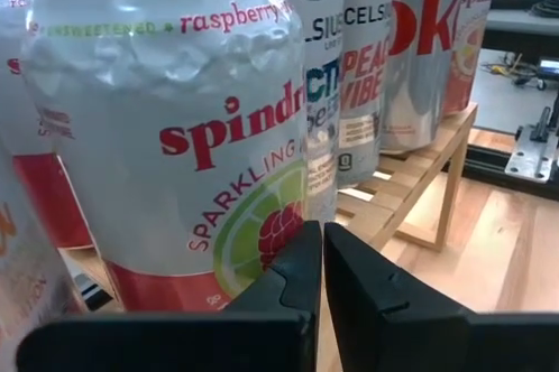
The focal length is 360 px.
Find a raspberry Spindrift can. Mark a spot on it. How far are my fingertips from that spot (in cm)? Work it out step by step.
Where the fingertips would meet: pixel (322, 237), depth ≈ 11.0 cm
Raspberry Spindrift can: pixel (162, 63), depth ≈ 6.8 cm
Forward = object depth - fingertip depth = 6.8 - 11.0 = -4.2 cm
Right of the fingertips ≈ -3.4 cm
Down from the fingertips ≈ -4.0 cm
Distance = sqrt(forward^2 + right^2 + down^2) = sqrt((-4.2)^2 + (-3.4)^2 + (-4.0)^2) = 6.7 cm
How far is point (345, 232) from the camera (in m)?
0.095
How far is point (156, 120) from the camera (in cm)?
7.1
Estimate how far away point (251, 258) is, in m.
0.094
